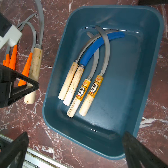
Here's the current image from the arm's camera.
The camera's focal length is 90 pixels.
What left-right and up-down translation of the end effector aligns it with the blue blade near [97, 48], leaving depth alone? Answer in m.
0.072 m to the right, then 0.043 m up
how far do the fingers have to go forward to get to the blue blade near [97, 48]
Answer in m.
0.267 m
